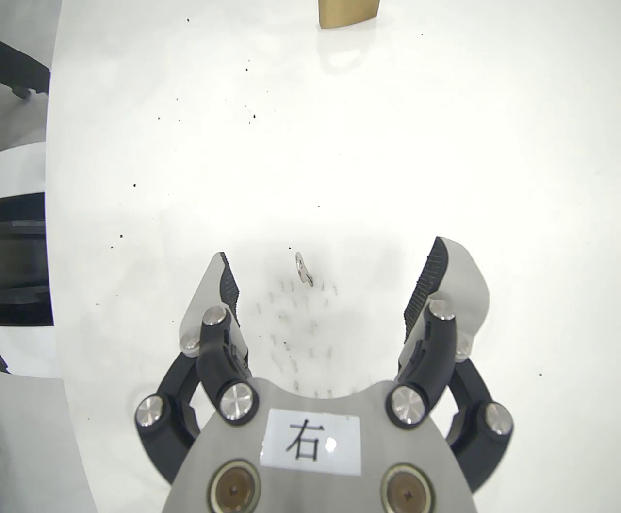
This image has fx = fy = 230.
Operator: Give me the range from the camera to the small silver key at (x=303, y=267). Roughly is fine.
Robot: roughly 16 centimetres
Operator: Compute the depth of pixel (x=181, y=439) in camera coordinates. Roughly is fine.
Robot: roughly 6 centimetres
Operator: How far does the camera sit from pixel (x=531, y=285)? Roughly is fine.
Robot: roughly 15 centimetres
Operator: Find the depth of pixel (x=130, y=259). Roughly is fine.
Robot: roughly 17 centimetres
